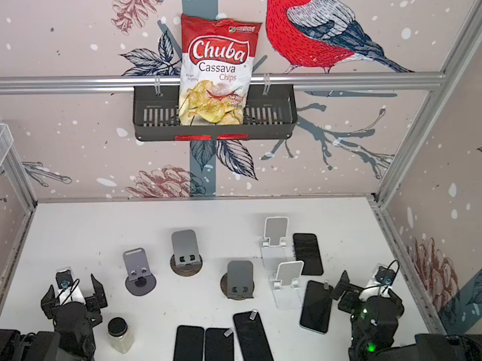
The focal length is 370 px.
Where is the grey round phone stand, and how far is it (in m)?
(140, 281), 1.024 m
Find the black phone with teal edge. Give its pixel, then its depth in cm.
(312, 319), 95.0 cm
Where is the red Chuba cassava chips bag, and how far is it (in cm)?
(213, 88), 87.4 cm
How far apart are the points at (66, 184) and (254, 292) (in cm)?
71.2
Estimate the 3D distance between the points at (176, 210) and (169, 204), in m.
0.037
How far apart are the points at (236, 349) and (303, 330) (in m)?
0.179
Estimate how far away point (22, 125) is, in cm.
107.2
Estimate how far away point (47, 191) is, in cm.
124.8
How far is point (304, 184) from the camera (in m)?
1.243
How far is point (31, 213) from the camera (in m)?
1.277
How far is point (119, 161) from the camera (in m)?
1.163
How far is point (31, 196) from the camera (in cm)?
124.2
